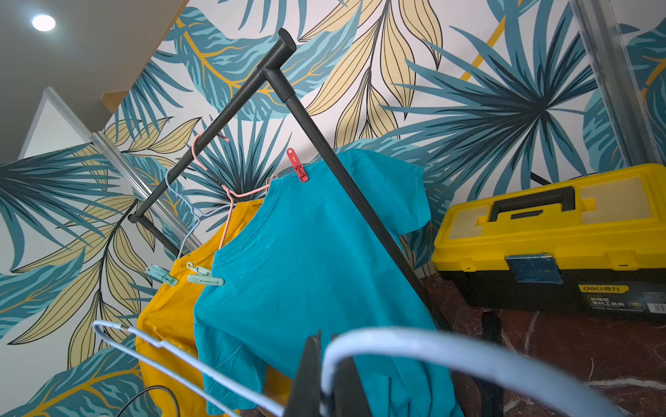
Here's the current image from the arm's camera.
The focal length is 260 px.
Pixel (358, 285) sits 0.47 metres from the camera.
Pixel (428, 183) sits 0.68 metres from the camera.
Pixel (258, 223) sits 0.42 metres from the camera.
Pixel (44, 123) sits 0.98 metres from the camera.
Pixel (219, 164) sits 0.81 metres from the camera.
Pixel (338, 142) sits 0.69 metres from the camera.
